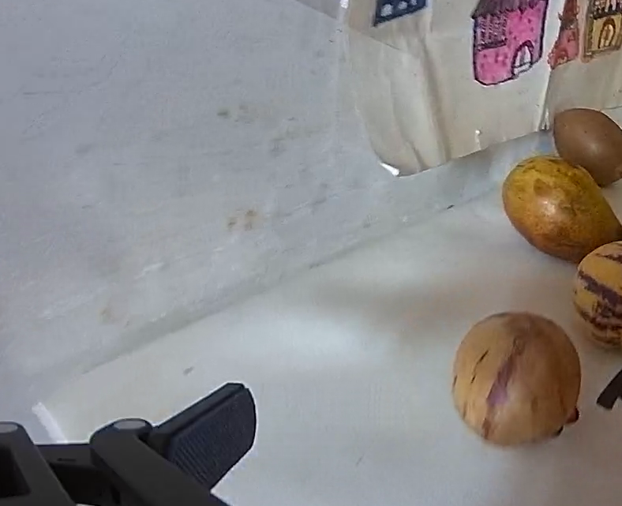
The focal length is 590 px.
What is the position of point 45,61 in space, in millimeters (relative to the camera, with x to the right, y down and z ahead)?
(-93, -62, 177)

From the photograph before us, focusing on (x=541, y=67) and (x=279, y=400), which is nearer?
(x=279, y=400)

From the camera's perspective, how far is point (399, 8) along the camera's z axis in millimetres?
263

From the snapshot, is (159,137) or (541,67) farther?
(541,67)

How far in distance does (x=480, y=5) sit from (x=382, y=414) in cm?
22.6

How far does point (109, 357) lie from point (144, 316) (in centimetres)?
2.4

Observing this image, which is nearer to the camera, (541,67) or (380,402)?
(380,402)

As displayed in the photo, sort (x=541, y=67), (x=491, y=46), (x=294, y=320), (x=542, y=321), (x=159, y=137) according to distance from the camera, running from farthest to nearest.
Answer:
(x=541, y=67) > (x=491, y=46) > (x=294, y=320) > (x=159, y=137) > (x=542, y=321)

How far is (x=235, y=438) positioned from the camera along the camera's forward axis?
0.131m

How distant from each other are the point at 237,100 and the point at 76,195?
0.250 ft

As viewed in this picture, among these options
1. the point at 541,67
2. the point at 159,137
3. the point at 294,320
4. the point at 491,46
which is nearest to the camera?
the point at 159,137

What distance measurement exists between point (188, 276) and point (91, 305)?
0.154 feet

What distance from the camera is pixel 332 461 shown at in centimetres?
19.7

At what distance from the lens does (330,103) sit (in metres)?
0.267

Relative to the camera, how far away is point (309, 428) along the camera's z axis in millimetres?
210

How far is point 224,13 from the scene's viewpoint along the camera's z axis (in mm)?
212

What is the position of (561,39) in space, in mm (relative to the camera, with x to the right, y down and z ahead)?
(170, -152, 363)

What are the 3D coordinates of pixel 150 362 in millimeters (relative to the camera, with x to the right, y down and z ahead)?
(-68, 45, 235)

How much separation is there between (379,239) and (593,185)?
12.3cm

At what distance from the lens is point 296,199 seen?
0.279 metres

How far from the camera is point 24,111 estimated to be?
0.181 metres

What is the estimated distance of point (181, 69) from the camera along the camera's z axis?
21.2cm

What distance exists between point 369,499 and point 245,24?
7.16 inches
